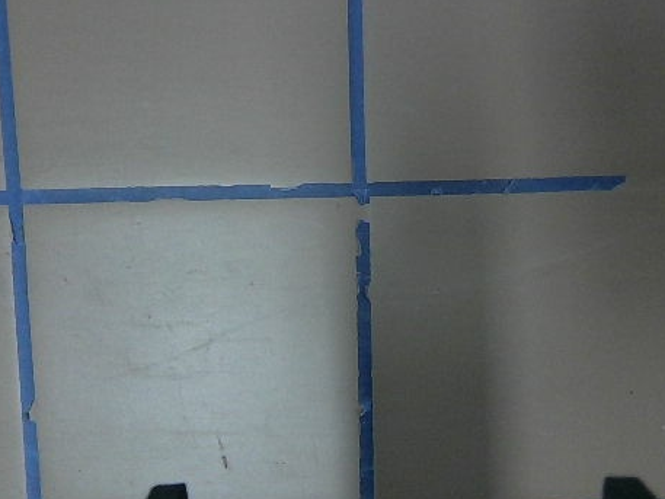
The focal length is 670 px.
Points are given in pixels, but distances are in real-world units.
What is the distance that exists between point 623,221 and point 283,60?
0.265 metres

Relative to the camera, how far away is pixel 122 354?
0.484 metres

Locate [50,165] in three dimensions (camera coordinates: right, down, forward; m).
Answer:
(-0.196, -0.059, 0.470)

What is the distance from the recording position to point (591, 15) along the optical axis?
0.463 metres

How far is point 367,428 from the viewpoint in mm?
491

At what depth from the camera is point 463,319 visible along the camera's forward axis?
0.483m

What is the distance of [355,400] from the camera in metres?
0.489

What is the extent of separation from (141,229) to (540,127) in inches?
11.34

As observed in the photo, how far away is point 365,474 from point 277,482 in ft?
0.214

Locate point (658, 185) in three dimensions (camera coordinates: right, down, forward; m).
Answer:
(0.230, -0.045, 0.475)

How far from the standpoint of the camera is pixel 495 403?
1.607 feet

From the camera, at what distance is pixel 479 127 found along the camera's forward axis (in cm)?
47.0

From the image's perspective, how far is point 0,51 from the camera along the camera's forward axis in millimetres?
462

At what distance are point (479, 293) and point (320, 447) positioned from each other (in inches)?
6.33

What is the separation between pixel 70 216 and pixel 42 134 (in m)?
0.059

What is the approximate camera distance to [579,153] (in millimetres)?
473

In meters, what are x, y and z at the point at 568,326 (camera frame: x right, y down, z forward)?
(0.170, 0.056, 0.485)

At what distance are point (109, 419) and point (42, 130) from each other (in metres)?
0.210
